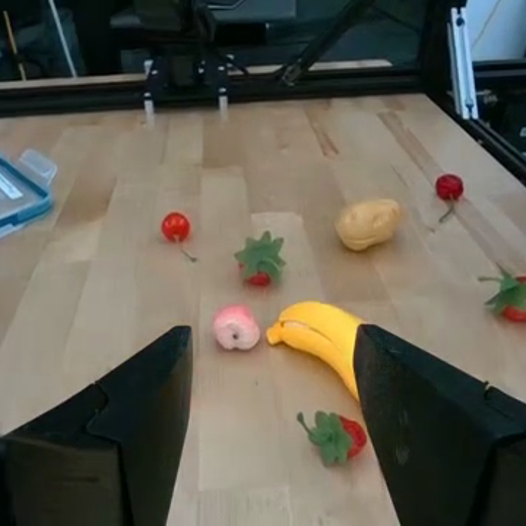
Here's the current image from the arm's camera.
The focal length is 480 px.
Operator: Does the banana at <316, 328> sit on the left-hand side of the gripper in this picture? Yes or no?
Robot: No
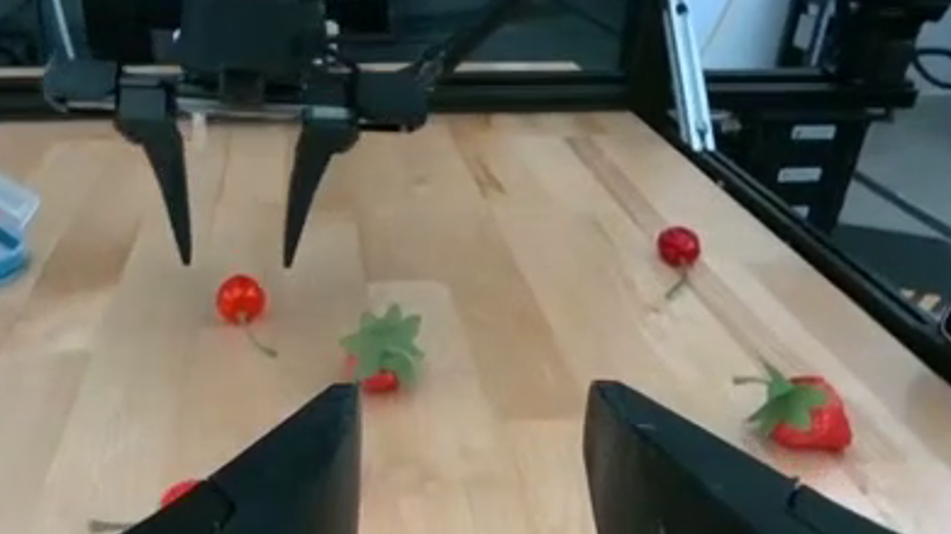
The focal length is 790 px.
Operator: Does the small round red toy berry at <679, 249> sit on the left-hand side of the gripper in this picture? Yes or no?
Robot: No
